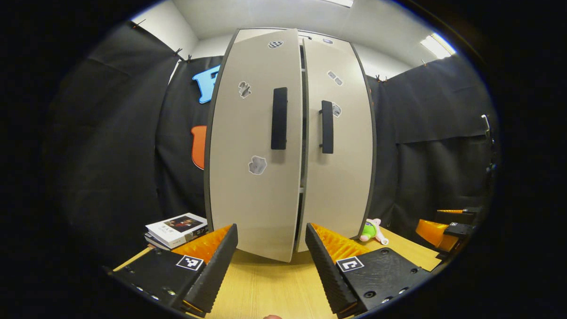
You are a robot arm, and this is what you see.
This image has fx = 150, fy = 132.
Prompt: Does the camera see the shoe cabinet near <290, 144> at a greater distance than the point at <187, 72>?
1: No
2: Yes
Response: 1

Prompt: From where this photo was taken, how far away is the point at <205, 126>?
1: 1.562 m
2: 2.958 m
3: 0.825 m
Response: 3

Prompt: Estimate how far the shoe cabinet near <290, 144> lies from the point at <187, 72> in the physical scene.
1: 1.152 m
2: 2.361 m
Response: 1

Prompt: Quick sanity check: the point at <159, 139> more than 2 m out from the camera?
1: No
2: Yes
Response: 1

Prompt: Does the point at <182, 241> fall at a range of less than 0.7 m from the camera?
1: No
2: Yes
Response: 2

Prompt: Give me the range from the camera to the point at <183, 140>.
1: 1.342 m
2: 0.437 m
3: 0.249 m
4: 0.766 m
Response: 4

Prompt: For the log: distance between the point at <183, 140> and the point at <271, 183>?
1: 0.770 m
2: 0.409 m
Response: 1

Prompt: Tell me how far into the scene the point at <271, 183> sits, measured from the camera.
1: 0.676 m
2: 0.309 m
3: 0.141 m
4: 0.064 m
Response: 2

